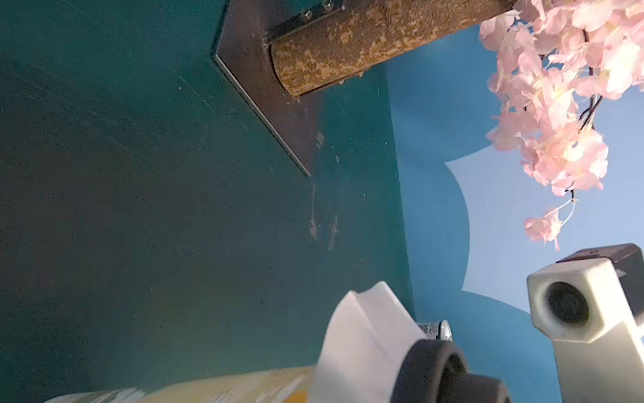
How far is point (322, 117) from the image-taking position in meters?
0.440

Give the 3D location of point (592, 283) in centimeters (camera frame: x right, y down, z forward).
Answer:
(10.9, 3.1, 15.8)

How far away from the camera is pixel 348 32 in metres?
0.342

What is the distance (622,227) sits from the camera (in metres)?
0.560

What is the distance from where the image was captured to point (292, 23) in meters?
0.360

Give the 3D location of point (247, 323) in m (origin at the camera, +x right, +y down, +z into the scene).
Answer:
(-0.053, 0.083, 0.290)

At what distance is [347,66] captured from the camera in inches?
14.07

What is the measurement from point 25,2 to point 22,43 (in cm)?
1.9

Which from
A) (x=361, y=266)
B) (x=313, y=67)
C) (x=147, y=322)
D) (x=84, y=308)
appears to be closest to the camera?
(x=84, y=308)

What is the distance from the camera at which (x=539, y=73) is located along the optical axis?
0.362 metres

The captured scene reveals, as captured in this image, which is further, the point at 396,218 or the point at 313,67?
the point at 396,218

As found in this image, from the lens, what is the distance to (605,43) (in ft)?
0.976

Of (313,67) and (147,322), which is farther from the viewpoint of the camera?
(313,67)

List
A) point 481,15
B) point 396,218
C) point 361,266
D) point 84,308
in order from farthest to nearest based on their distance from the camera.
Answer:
point 396,218 → point 361,266 → point 481,15 → point 84,308

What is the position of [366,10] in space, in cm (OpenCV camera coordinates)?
(3.6, -13.8, 33.4)

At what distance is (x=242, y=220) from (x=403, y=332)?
0.717 ft

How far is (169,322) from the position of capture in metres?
0.236

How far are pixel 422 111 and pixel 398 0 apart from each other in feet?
1.211

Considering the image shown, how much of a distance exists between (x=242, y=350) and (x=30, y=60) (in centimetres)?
19.3

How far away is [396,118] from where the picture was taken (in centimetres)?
68.8

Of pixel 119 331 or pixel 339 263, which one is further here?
pixel 339 263

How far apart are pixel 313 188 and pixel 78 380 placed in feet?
0.836

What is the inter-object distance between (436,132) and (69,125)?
0.557 m
